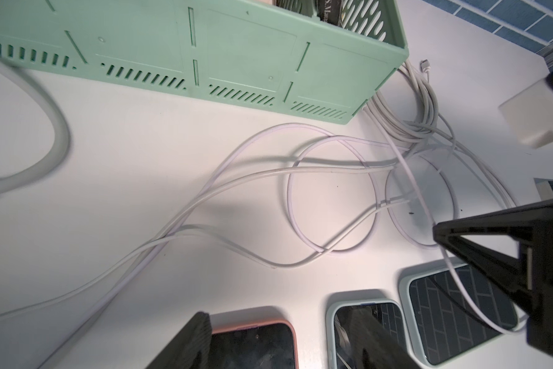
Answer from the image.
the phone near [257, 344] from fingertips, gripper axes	left: 0.7 inches, down: 2.7 inches, forward: 1.0 inches
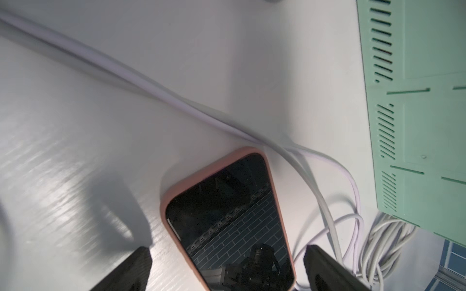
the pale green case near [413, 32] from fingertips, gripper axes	right: 4.8 inches, up: 4.2 inches, forward: 2.7 inches
